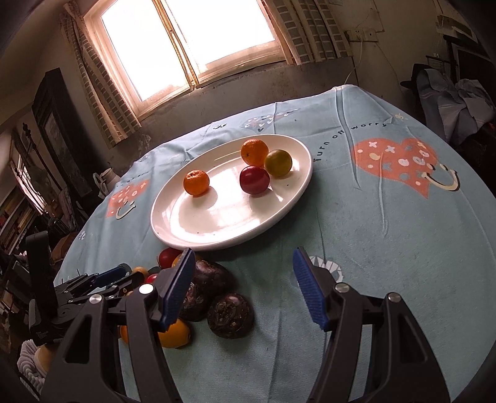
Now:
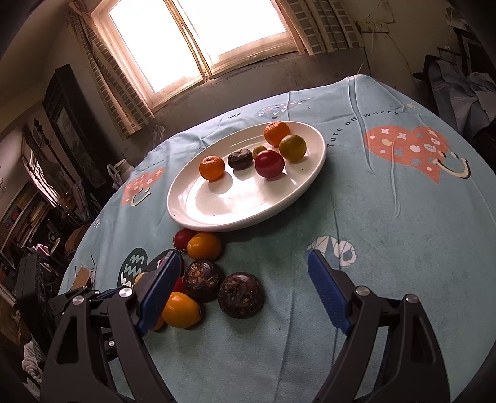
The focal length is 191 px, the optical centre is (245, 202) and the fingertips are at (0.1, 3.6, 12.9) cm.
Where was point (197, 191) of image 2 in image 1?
[181, 207]
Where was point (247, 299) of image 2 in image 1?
[235, 324]
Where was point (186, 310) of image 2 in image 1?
[177, 330]
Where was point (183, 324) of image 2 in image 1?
[173, 344]
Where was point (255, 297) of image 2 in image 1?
[244, 321]
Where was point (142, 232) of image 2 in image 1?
[127, 248]
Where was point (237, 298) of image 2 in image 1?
[226, 320]
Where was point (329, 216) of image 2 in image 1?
[315, 236]
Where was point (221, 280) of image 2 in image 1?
[211, 299]
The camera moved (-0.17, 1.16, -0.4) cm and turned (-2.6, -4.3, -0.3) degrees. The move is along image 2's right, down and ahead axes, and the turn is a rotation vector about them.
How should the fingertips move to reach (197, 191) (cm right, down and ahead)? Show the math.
Match in image 1: (181, 207)
Lens distortion: small
With the camera's turn undone = (181, 207) rotated by (2.6, 4.3, 0.3) degrees = (197, 198)
Parallax in y = 198 - 191 = 7 px, too small to triangulate
Depth by eye ~ 31.8 cm
Right of the camera = (x - centre x) * depth / focal length = (197 - 245) * 31.8 / 191 = -8.0 cm
Down from the camera = (y - centre y) * depth / focal length = (191 - 202) * 31.8 / 191 = -1.8 cm
Offset = (right, down, depth) - fingertips = (-8.0, -1.8, 31.8) - (0.1, 3.6, 12.9) = (-8.1, -5.4, 18.9) cm
Is that point where the fingertips would close? no
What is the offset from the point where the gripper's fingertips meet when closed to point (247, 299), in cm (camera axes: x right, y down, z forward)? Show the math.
Match in image 1: (235, 324)
Lens distortion: too large to triangulate
Depth by eye ~ 14.3 cm
Right of the camera ~ 0.2 cm
Down from the camera ~ 8.0 cm
Offset = (right, down, depth) - fingertips = (0.2, 8.0, 14.3) - (0.1, 3.6, 12.9) = (0.1, 4.4, 1.4) cm
Is that point where the fingertips would close? no
